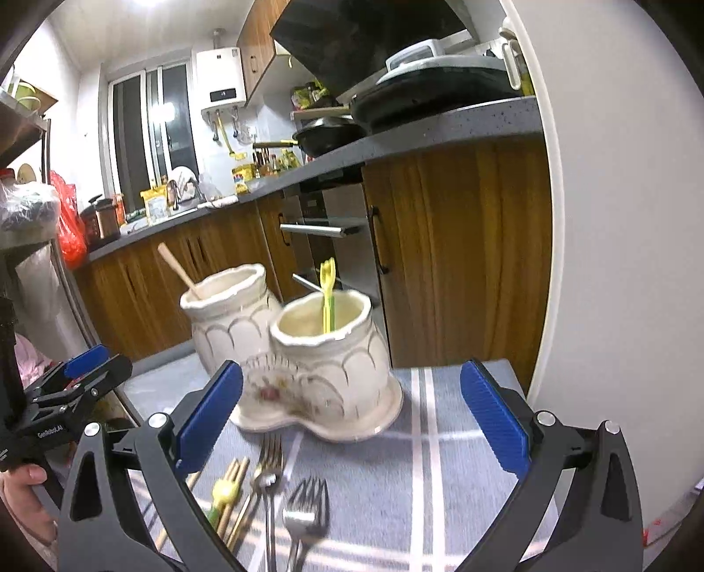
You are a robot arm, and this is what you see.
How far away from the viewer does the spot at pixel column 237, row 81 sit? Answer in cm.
approx. 144.5 cm

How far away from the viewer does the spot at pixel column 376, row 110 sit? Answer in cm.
approx. 38.1 cm

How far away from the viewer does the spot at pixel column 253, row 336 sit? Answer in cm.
approx. 20.1 cm

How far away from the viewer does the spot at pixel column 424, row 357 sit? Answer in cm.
approx. 59.2 cm

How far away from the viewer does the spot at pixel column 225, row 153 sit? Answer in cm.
approx. 169.2 cm

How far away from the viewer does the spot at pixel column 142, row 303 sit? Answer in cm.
approx. 119.8 cm

